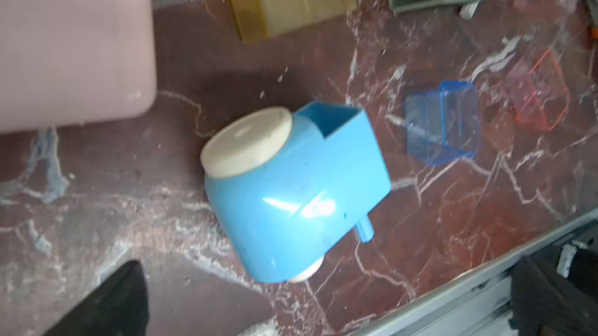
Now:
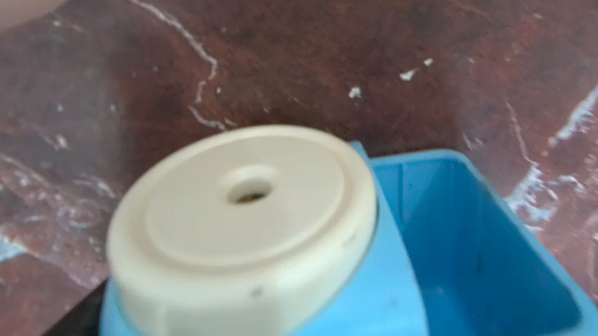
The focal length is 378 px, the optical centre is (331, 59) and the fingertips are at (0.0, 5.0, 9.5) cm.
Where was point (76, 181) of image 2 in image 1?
[149, 192]
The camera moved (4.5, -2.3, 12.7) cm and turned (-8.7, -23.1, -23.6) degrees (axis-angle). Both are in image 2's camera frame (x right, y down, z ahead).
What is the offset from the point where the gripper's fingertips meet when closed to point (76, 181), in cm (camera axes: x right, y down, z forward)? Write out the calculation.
Match in image 1: (149, 192)
Lens distortion: small
Without the rotation = (149, 192) rotated by (8.7, 23.1, 23.6) degrees = (292, 77)
Shift in x = 292 − 76 = 216 px
Pixels from centre = 292 − 331 = -39 px
Depth = (focal length × move right − pixels from centre × move ahead) / shift = (378 × 4.5 − (-39) × 12.7) / 216 = (1701 − (-495.3)) / 216 = 2196.3 / 216 = 10.2 cm
Right of the camera ≈ -6.9 cm
Down from the camera ≈ 3.1 cm
Offset = (right, down, depth) − fingertips = (-6.9, 3.1, 10.2) − (0.0, 5.0, 9.5) = (-6.9, -1.9, 0.7) cm
Is that point where the fingertips would close? no
